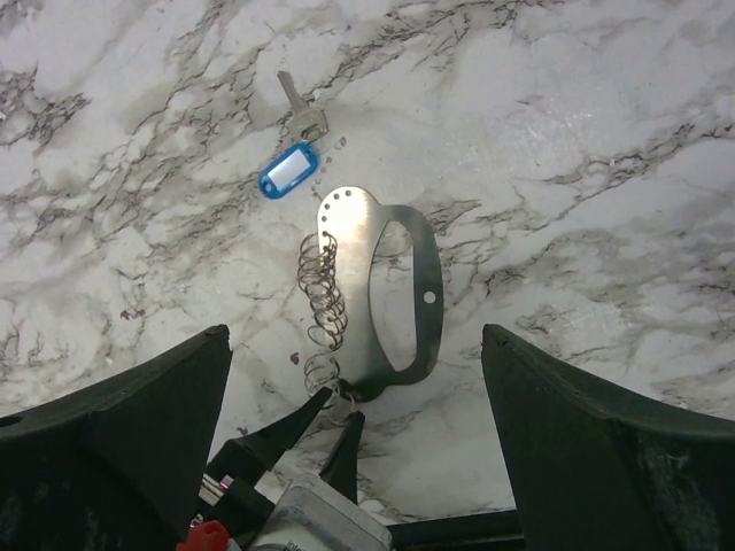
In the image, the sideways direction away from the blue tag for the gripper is right.
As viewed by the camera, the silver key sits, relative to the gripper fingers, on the left.
